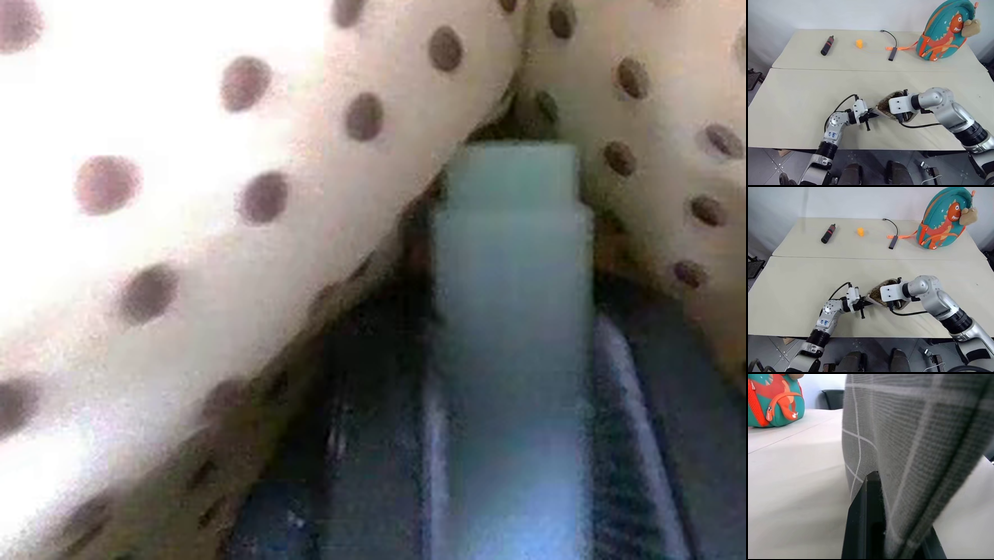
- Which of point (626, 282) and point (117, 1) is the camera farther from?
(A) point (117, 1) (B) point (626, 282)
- B
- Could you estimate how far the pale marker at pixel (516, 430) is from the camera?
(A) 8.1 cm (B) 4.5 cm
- A
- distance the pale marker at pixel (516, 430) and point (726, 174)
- 3.0 cm
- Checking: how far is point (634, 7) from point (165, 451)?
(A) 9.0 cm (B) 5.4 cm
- B
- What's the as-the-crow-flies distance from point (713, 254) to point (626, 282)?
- 0.9 cm
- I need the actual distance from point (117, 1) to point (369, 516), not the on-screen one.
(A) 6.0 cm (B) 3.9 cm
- B
